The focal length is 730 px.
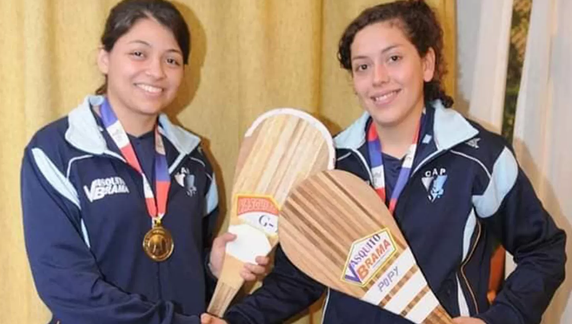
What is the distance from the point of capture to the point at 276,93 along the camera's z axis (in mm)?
1766

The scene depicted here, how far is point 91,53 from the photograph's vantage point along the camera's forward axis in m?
1.67

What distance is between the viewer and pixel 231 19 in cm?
176

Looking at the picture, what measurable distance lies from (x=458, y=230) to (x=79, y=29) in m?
0.95

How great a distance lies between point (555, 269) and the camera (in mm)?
1377

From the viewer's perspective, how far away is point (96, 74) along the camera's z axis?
1683mm

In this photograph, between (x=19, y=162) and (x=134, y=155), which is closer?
(x=134, y=155)

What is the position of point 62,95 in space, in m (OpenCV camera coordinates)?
(-0.52, -0.15, 1.68)

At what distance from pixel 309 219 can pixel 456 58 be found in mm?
712

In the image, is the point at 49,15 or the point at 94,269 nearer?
the point at 94,269

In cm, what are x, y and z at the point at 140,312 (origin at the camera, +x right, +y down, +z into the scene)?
(-26, 27, 131)

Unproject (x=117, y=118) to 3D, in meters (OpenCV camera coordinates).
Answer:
(-0.34, -0.09, 1.46)

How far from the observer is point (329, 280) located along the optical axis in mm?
1375

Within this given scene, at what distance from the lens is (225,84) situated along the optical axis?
1.78 m

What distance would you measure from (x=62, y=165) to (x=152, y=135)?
220 mm

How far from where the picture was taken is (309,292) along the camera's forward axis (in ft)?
5.04

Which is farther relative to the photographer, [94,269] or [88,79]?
[88,79]

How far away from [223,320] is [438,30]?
2.46ft

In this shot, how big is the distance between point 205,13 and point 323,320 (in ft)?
2.59

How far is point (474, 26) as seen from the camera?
1.86 meters

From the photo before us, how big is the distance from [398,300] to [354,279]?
9 centimetres
